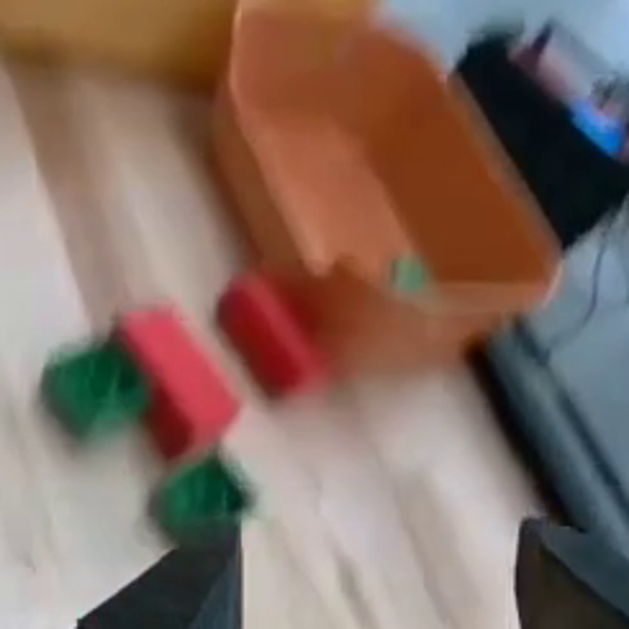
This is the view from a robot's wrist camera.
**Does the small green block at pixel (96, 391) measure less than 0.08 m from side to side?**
yes

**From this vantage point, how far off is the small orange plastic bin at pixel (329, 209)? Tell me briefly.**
The camera is 0.504 m from the small orange plastic bin at pixel (329, 209).

